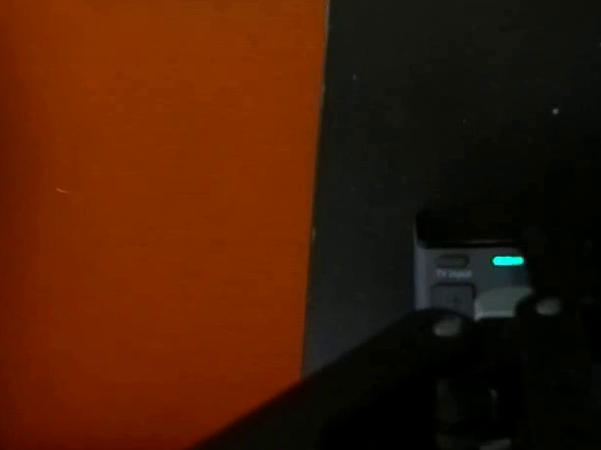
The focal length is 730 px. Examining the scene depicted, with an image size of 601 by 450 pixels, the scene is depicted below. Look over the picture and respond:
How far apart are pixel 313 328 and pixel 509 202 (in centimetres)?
6.4

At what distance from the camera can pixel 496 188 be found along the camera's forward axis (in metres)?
0.187

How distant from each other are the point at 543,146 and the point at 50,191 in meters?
0.608

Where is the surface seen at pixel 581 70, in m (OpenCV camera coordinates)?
(0.072, -0.040, 0.178)

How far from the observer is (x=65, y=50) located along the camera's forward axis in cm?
69.8

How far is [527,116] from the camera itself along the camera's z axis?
183mm

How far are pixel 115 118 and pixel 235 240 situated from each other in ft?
0.513

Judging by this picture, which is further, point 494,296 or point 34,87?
point 34,87

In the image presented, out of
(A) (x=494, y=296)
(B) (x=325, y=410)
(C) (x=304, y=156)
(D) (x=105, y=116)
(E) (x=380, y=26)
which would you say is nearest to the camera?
(B) (x=325, y=410)

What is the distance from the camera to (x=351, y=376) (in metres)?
0.108

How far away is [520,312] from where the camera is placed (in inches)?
4.89

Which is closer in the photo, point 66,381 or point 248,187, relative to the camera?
point 248,187

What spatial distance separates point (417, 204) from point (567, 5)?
6.5 cm

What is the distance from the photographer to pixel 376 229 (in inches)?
7.75

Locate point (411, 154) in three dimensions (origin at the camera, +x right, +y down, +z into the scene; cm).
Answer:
(3.0, -1.9, 19.2)

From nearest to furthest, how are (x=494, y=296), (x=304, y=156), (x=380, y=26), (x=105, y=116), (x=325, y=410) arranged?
(x=325, y=410)
(x=494, y=296)
(x=380, y=26)
(x=304, y=156)
(x=105, y=116)

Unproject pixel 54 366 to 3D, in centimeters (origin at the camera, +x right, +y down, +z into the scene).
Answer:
(-22.5, 13.1, 73.6)

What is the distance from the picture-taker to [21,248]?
73.2cm

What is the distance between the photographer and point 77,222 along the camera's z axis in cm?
71.3

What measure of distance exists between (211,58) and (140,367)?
0.957 feet

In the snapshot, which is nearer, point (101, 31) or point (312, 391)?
point (312, 391)

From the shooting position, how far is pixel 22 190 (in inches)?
28.53
